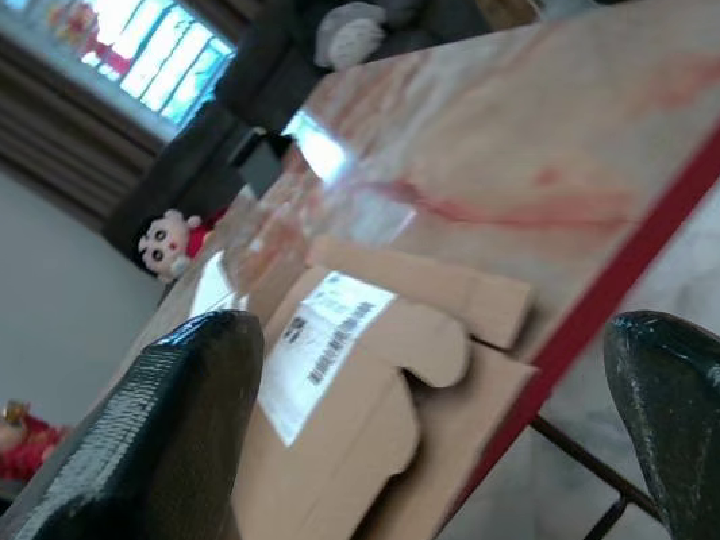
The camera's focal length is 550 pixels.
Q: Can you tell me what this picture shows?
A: A tilted view from a gripper shows a flattened cardboard box with a white label lying on a marble-patterned table in a living space.
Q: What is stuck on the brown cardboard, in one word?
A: Label
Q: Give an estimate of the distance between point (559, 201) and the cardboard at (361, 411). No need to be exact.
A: 5 inches
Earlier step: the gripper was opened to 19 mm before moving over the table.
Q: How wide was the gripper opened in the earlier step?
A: 19 mm
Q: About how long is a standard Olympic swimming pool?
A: A standard Olympic swimming pool is 50 metres long.
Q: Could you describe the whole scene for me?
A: Two dark gripper fingers frame a marble-patterned table with a red edge, and a folded piece of brown cardboard lies on it. Behind the table are dark seating, a cartoon-like doll with black hair and red clothing, and a bright window with brown curtains. The view is tilted and somewhat blurry.
